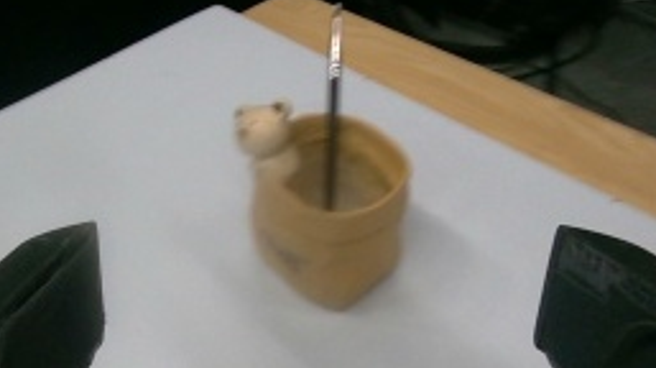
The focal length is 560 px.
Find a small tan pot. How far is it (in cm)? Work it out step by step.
Location: (330, 249)
Edges: (291, 282), (379, 132)
Apparent size = √((379 - 291)² + (282 - 132)²) = 174 px
Actual size ≈ 8.9 cm
Depth = focal length × actual size / apparent size = 560 × 8.9 / 174 = 28.6 cm
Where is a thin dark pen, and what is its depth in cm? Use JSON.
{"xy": [335, 149], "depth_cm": 29.5}
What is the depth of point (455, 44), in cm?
150.7
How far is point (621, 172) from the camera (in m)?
0.373
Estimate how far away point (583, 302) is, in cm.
7.5
